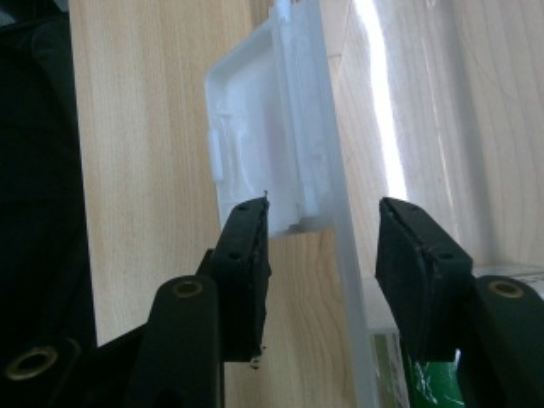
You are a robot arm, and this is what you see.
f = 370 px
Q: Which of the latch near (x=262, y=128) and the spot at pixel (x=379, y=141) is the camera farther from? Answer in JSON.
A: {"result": "spot at pixel (x=379, y=141)"}
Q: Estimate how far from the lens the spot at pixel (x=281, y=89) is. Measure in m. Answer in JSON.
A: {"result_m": 0.103}
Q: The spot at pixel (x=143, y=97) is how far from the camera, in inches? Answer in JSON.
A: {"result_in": 8.3}
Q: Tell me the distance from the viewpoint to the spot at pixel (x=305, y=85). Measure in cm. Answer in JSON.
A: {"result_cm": 10.0}
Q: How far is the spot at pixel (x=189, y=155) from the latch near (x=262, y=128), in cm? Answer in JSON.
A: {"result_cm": 8.1}
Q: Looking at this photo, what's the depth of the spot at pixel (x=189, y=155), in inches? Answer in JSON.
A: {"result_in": 8.0}
